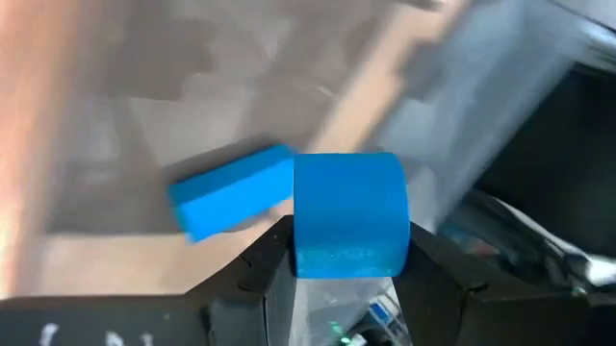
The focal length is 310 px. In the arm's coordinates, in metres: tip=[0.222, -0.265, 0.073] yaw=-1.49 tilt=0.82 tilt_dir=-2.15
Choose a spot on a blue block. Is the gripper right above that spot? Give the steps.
Blue block: at (229, 193)
Going straight down, the gripper lands at: (256, 153)
Offset right in the picture ≈ -0.020 m
Offset up in the picture ≈ -0.007 m
Picture right, in the arm's axes = (cos(yaw), sin(yaw)) = (cos(-1.49), sin(-1.49)) = (0.081, -0.997)
Picture up, in the arm's axes = (-sin(yaw), cos(yaw)) = (0.997, 0.081)
Move = offset right × picture right + offset up × picture up = -0.020 × (0.081, -0.997) + (-0.007) × (0.997, 0.081) = (-0.009, 0.019) m
Goal = tip + move = (0.222, -0.265) + (-0.009, 0.019) = (0.213, -0.246) m
Distance to move = √((-0.009)² + 0.019²) = 0.021 m
Lined up (within 0.02 m)? 0.021 ≥ 0.02, so no
